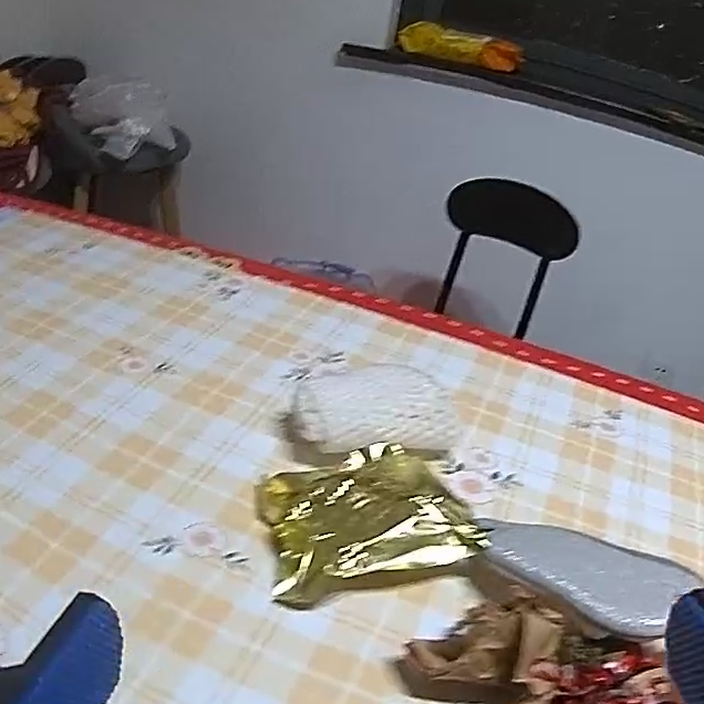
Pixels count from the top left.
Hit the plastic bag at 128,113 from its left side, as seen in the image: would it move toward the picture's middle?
Yes.
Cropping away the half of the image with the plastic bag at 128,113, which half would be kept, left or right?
Right.
